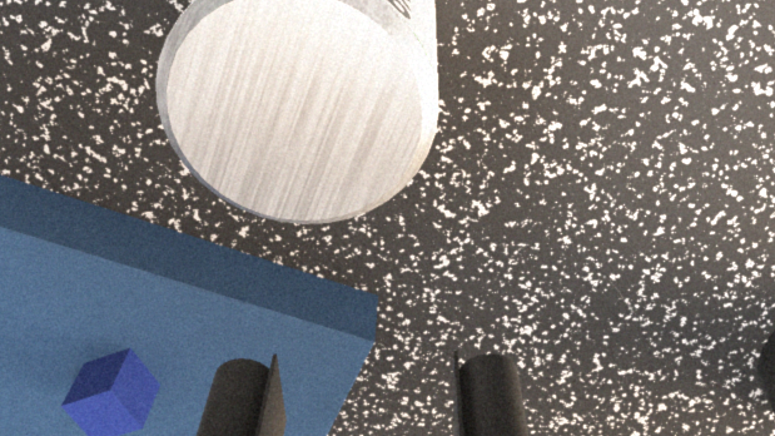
With 40 centimetres more along my pointing direction, would I still be short of the point at (667, 347)?
No.
How much further along its pointing direction must the tool tip go to reach the level of the can near (308, 64) (centimeters)?
7.7
How far ahead, along the approach direction, is the box near (99, 295) from the gripper fingers (centimeters)?
15.6
How far forward along the gripper's pointing direction does the block near (112, 396) sit relative to the gripper's fingertips (centimeters)?
13.1
In 3D, how far are the fingertips from the point at (252, 93) (centimeters)?
8.7
How big is the gap between the gripper tips and the point at (10, 252) (centimeters)?
24.0
